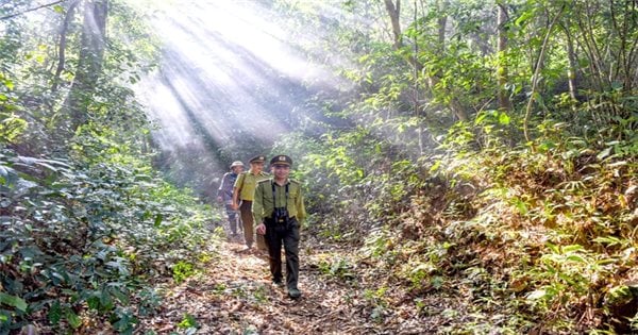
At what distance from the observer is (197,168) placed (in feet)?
82.8

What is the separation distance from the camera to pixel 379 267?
7570mm

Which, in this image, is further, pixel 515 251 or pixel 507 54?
pixel 507 54

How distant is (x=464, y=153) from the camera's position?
786 cm

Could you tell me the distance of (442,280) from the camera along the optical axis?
6.16 m

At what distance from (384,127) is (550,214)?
7827 millimetres

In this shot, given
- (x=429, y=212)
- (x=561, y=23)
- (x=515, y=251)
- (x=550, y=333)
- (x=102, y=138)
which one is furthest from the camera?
(x=102, y=138)

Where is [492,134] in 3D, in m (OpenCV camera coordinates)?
(3.41, -0.65, 8.09)

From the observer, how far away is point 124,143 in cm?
1842

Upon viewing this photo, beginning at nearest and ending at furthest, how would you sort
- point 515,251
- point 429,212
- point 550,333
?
point 550,333, point 515,251, point 429,212

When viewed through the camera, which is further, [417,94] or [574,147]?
[417,94]

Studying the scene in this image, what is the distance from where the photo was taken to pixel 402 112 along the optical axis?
42.9ft

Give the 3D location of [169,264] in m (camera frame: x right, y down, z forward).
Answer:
(-2.54, 1.64, 7.01)

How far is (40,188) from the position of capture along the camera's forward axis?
3633 millimetres

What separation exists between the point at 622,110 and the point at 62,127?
9747 millimetres

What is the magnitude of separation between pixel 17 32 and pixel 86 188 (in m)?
7.29

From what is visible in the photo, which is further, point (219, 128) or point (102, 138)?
point (219, 128)

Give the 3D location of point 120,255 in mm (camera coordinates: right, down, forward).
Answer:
(-2804, 1248, 5836)

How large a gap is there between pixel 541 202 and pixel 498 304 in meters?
1.77

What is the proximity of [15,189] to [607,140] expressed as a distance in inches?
295

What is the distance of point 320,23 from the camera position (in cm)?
2034

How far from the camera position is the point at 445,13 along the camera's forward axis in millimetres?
8398

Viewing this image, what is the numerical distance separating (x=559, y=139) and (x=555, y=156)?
1.49 feet
